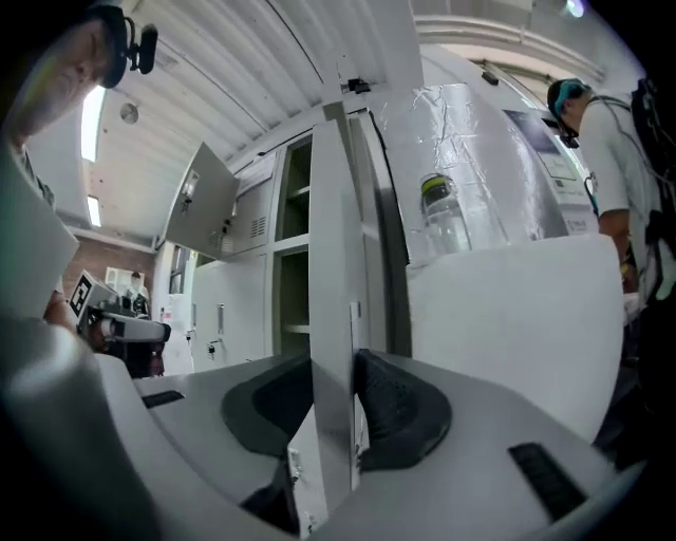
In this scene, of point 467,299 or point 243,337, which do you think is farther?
point 243,337

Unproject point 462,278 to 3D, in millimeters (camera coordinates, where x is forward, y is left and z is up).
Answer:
(204, -182, -8)

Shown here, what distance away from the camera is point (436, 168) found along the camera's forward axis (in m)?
0.312

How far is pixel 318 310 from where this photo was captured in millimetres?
86

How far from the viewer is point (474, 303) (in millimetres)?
190

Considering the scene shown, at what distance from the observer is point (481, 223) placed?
0.828 ft

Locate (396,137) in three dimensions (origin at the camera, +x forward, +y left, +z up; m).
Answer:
(0.367, -0.165, 0.392)

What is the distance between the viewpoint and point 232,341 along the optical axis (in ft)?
1.476

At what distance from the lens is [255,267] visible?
0.456m

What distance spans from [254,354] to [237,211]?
540 mm

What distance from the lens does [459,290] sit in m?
0.202

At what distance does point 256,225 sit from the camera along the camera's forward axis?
0.493 m

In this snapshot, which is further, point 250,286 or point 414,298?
point 250,286

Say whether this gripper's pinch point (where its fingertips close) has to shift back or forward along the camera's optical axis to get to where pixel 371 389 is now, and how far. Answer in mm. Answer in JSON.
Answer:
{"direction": "back", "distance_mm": 25}

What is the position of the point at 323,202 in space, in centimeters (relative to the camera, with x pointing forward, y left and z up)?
(9.3, 1.0, 4.3)

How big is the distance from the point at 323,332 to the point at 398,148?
0.497 meters

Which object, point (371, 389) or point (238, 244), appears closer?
point (371, 389)

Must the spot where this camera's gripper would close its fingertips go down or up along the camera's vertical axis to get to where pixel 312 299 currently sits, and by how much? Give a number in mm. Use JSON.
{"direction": "up", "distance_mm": 38}

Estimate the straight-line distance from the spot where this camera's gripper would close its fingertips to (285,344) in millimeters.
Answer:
388

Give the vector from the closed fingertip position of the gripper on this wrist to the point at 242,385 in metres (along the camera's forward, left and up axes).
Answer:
(-0.057, 0.031, 0.009)

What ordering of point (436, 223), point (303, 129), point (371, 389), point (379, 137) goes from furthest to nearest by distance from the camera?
point (303, 129), point (379, 137), point (436, 223), point (371, 389)

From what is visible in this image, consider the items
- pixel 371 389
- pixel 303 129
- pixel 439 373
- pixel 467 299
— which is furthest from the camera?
pixel 303 129

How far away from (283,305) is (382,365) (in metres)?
0.416

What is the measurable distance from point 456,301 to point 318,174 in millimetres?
237

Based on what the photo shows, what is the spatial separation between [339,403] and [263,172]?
727mm

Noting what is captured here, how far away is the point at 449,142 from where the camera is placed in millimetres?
304

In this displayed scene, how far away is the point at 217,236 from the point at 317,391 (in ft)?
2.299
